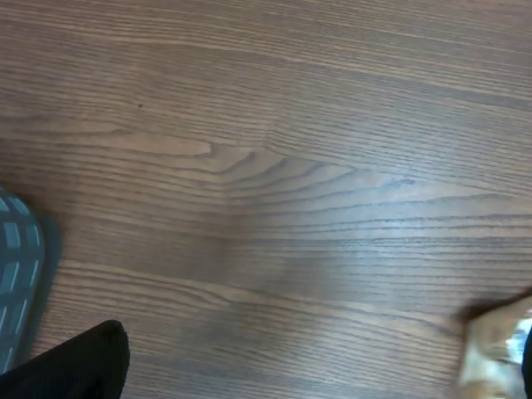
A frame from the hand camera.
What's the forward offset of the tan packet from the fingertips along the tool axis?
16.7 cm
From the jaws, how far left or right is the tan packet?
right by 15.4 cm
